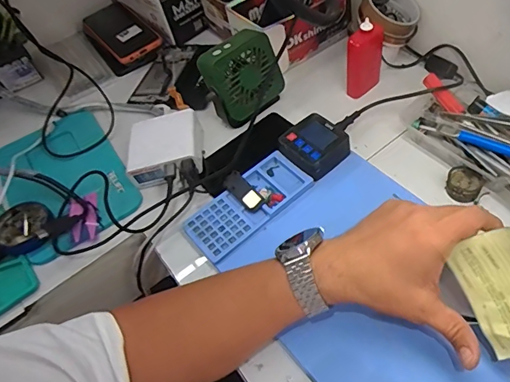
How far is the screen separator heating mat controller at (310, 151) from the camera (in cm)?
55.4
